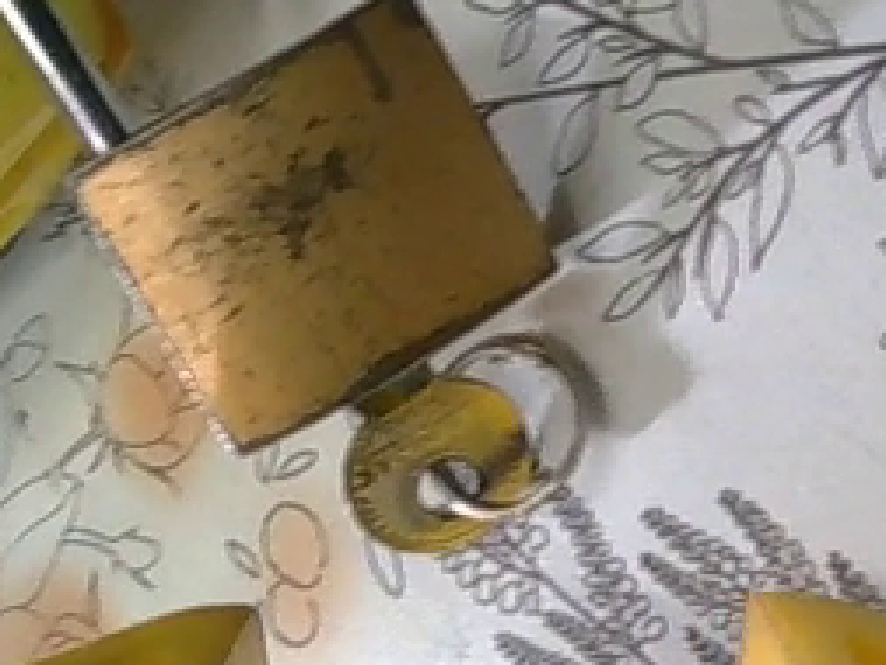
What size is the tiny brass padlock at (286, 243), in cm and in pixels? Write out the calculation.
Actual span ≈ 2.7 cm
Opposite edges: (157, 318), (485, 128)
Apparent span = √((485 - 157)² + (318 - 128)²) = 379 px
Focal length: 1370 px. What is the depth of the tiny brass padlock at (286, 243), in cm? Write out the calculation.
Distance = focal length × actual span / apparent span = 1370 × 2.7 / 379 = 9.8 cm
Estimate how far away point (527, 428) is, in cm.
11.0
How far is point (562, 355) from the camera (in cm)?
11.3
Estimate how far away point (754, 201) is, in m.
0.103
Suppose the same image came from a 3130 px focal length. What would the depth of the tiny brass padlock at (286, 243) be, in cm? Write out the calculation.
Distance = focal length × actual span / apparent span = 3130 × 2.7 / 379 = 22.3 cm
